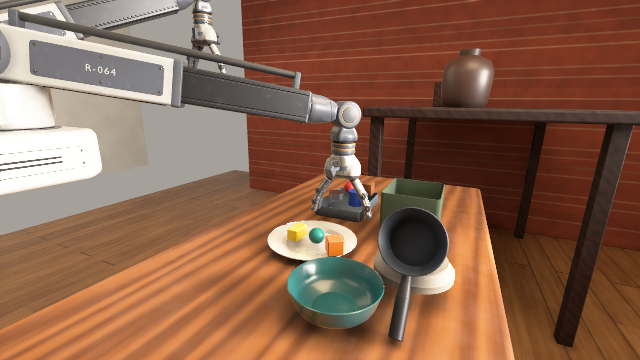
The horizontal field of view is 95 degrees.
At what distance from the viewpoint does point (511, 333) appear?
1.415 metres

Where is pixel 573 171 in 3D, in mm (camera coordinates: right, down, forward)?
(1994, -67, 2306)

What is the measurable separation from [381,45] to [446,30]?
1.810ft

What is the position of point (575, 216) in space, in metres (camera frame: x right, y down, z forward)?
(2.060, 0.294, 2.364)

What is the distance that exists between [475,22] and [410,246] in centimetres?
256.0

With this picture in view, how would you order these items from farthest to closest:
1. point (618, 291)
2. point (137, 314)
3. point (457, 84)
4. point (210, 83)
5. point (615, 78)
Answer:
point (615, 78) > point (618, 291) > point (457, 84) > point (210, 83) > point (137, 314)

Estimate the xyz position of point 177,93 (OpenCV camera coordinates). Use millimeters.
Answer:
(-269, -163, 553)

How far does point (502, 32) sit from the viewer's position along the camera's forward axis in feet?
7.557

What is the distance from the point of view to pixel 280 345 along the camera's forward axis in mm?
425

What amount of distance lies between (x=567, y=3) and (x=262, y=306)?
9.453 feet

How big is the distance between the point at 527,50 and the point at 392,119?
1139 mm

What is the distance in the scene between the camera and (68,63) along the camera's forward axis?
1.615ft

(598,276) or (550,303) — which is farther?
(598,276)

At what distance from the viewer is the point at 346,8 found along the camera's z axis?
2.765 metres

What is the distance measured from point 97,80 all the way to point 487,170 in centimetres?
276.3

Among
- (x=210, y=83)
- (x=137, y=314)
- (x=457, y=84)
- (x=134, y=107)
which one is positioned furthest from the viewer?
(x=134, y=107)

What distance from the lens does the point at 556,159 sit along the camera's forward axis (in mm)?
2335

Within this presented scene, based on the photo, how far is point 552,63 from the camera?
221.6cm

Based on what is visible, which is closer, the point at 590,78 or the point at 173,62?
the point at 173,62

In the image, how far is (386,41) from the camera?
2679 millimetres

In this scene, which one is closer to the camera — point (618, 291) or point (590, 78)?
point (618, 291)

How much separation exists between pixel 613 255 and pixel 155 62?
10.082 feet

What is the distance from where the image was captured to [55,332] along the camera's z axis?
44.3 cm
